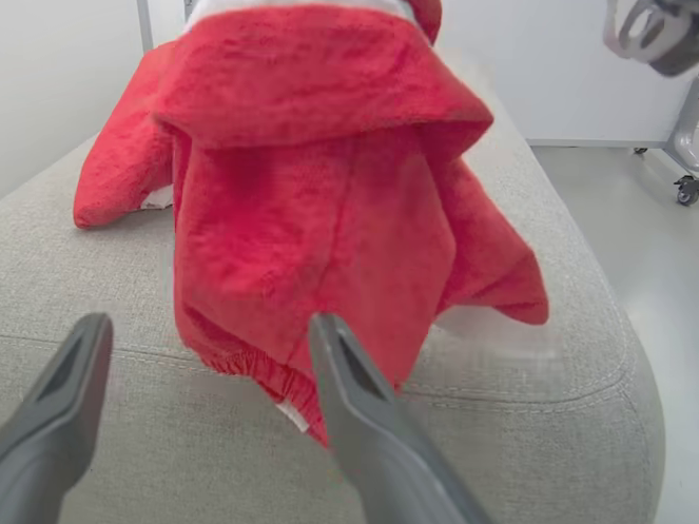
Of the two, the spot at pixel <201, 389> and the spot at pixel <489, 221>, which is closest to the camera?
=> spot at pixel <489, 221>
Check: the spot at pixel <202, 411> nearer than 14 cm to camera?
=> Nope
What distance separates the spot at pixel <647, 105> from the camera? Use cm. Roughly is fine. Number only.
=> 144
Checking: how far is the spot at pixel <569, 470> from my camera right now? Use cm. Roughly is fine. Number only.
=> 28
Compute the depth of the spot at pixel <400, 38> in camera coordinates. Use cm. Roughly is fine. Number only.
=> 17
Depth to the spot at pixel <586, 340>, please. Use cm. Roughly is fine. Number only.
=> 32
